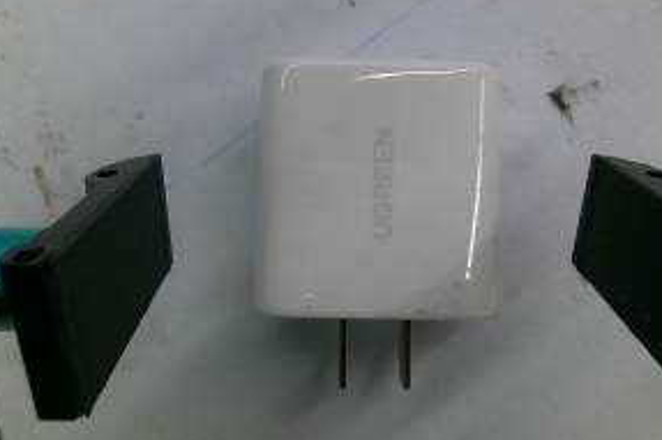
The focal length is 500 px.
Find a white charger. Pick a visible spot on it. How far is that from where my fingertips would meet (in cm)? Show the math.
Where the fingertips would meet: at (370, 208), depth ≈ 11.4 cm
White charger: at (374, 185), depth ≈ 9.3 cm
Forward = object depth − fingertip depth = 9.3 − 11.4 = -2.1 cm
Right of the fingertips ≈ -0.1 cm
Down from the fingertips ≈ -0.6 cm
Total distance = √(forward² + right² + down²) = √((-2.1)² + (-0.1)² + (-0.6)²) = 2.2 cm
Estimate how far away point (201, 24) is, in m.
0.125
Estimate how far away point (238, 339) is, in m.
0.116
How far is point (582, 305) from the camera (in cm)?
11.8
